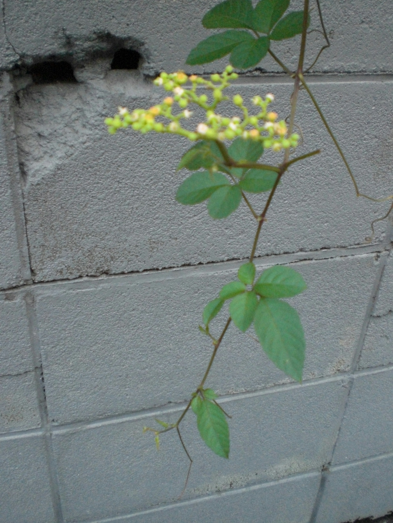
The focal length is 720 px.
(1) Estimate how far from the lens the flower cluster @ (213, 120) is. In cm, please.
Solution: Maybe 45.2 cm.
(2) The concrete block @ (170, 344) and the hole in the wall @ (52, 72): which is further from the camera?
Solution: It's the concrete block.
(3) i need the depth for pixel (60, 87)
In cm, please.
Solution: 75.2 cm from the camera.
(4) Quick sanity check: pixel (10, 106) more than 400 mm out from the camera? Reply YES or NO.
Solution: YES
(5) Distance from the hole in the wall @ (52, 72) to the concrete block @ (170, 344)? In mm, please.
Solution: That's roughly 367 mm.
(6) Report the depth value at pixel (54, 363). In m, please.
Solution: About 0.881 m from the camera.
